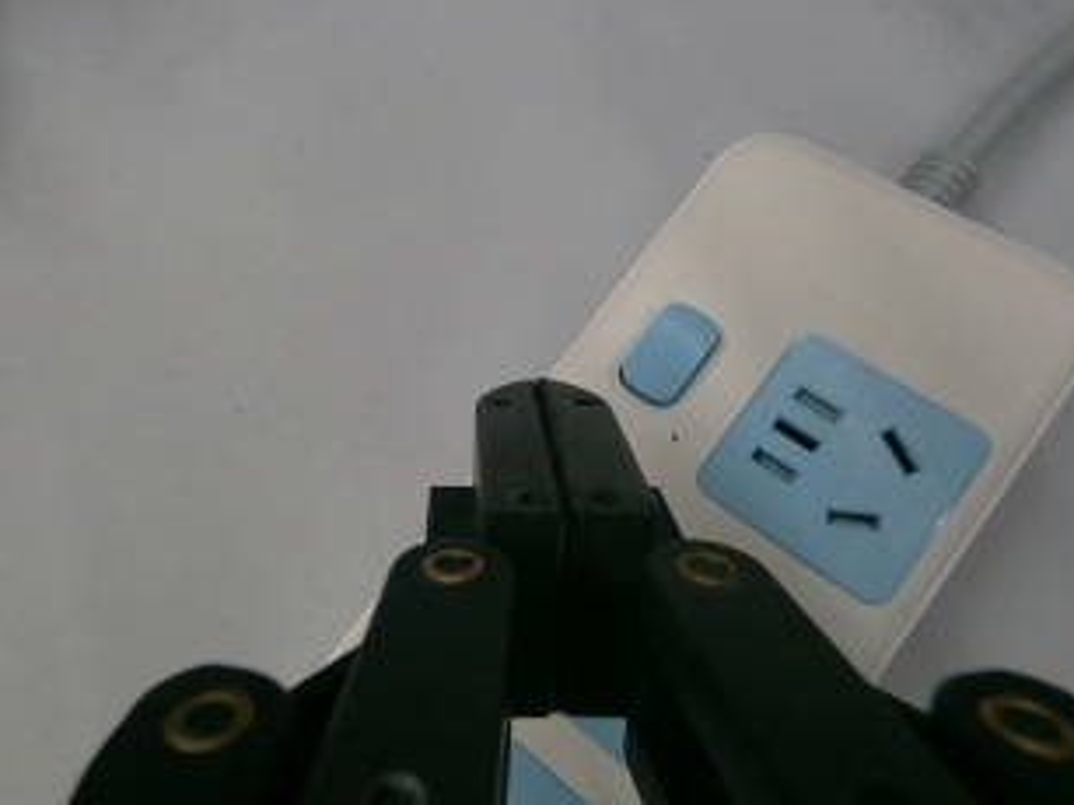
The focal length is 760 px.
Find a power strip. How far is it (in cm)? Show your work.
Pixel: (837, 348)
Endpoints: (661, 231), (997, 495)
Size in the image = sqrt((997 - 661)**2 + (495 - 231)**2) = 427 px
Physical size ~ 6.9 cm
Depth = focal length * physical size / size in the image = 760 * 6.9 / 427 = 12.3 cm
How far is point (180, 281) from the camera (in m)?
0.199
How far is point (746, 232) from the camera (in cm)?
13.8
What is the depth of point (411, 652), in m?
0.058
